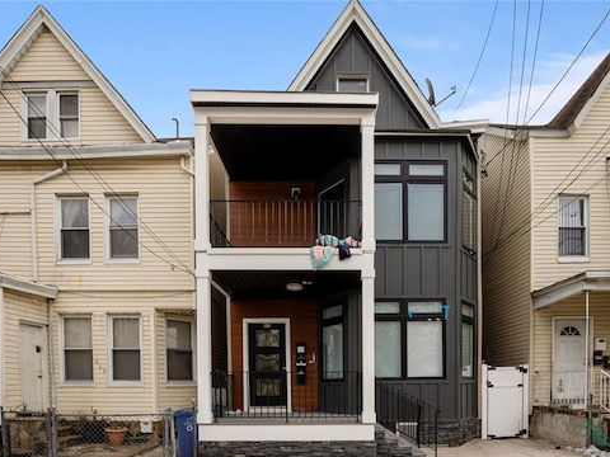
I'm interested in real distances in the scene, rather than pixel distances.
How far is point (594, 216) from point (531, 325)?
3163 millimetres

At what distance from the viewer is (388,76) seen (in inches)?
561

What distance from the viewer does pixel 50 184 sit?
46.7ft

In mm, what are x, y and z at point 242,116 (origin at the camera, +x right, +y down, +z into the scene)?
(-1132, -2032, 10713)

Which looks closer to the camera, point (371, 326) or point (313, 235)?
point (371, 326)

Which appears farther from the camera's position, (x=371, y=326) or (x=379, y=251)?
(x=379, y=251)

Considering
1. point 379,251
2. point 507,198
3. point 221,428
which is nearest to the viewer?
point 221,428

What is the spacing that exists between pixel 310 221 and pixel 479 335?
502 cm

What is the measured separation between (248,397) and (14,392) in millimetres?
4927

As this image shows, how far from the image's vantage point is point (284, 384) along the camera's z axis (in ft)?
45.4

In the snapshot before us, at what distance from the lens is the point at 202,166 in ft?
35.1

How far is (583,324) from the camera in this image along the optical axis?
14.4 m

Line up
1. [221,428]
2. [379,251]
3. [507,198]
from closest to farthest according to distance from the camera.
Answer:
[221,428]
[379,251]
[507,198]

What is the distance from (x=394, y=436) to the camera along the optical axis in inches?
423

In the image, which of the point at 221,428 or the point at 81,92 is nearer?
the point at 221,428

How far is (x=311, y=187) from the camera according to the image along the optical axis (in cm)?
1429

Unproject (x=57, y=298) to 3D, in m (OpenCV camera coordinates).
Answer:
(-5.78, 1.65, 14.04)

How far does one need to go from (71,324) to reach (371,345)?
7.76 metres

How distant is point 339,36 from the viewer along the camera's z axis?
559 inches

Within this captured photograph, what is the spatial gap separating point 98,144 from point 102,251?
8.47 feet

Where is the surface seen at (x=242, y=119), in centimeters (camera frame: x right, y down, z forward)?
(-114, -197, 1076)

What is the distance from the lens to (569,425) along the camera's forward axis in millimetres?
12163

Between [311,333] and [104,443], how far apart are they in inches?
203
